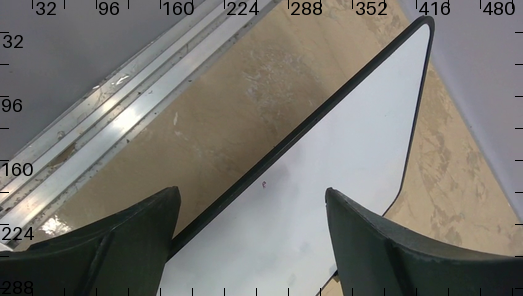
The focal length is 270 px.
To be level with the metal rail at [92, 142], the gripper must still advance 11.4 cm.
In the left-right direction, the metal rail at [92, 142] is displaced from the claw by 17.8 cm to the left.
